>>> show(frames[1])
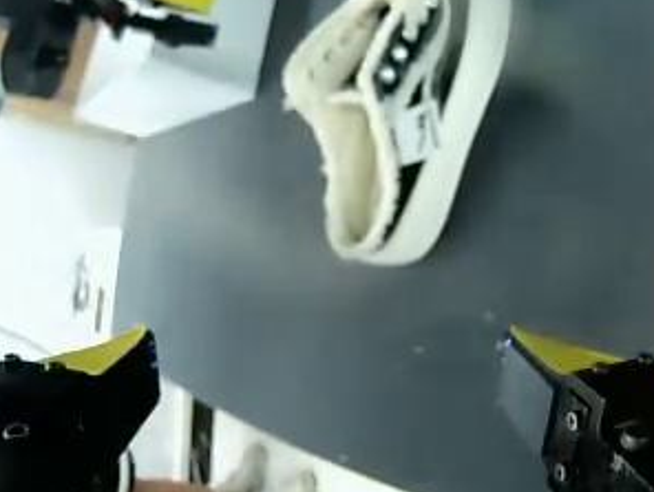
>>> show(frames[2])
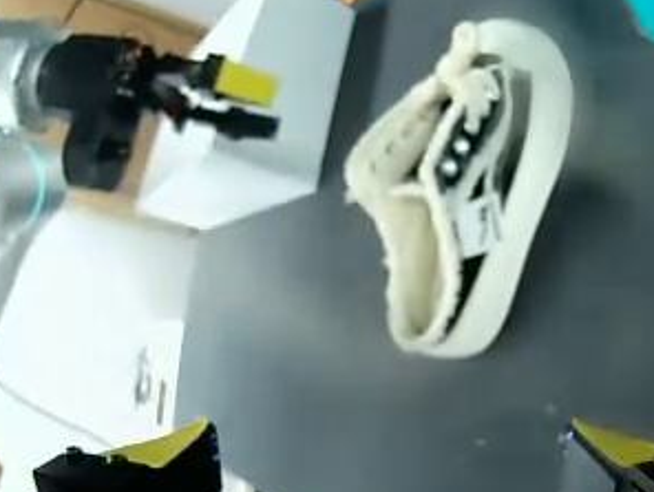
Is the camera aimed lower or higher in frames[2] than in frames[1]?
higher
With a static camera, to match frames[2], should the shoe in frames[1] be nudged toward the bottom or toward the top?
toward the bottom
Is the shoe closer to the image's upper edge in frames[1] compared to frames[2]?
yes
